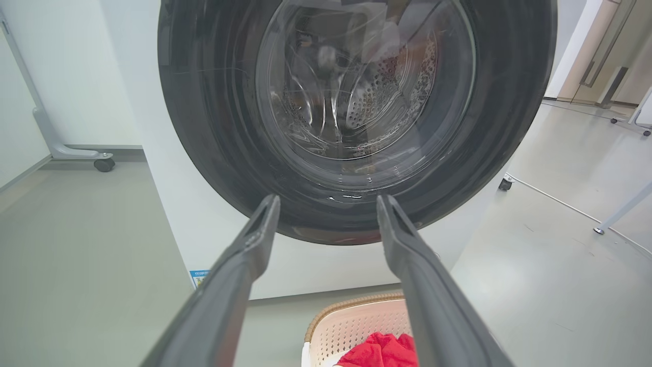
Operator: Depth estimate for pixel (171, 101), please. Answer in cm.
Robot: 28.7 cm
Operator: Which is closest to the camera between pixel (101, 354) and pixel (137, 262)?
Robot: pixel (101, 354)
Operator: Seen from the camera, which is farther off, pixel (342, 279) or pixel (392, 118)?
Robot: pixel (342, 279)
